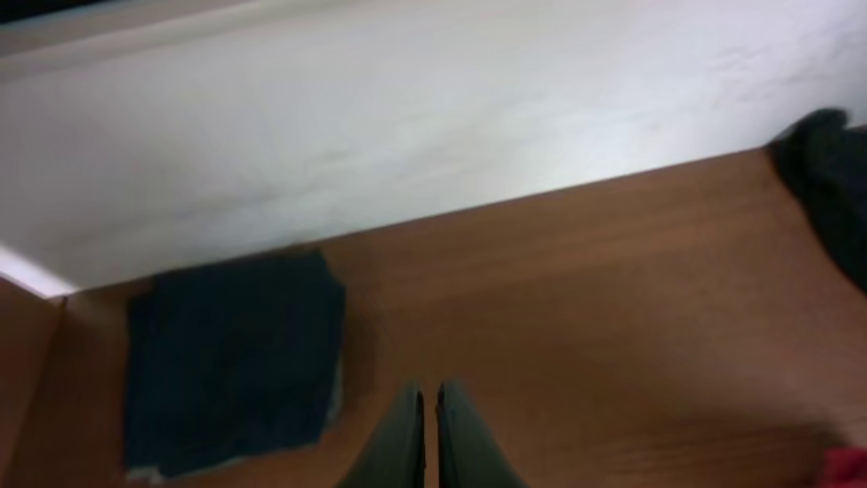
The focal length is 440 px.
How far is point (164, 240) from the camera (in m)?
0.66
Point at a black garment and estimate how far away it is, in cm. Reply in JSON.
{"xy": [820, 151], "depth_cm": 64.9}
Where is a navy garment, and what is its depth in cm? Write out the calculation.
Position in the image: (236, 323)
Opposite edges: (127, 375), (338, 355)
Span in pixels = √((338 − 127)² + (375 − 355)²) = 212 px
Actual span ≈ 26.4 cm
Depth = focal length × actual span ÷ span in pixels = 440 × 26.4 ÷ 212 = 54.8 cm
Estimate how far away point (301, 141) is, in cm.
55.6
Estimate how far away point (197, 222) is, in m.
0.65
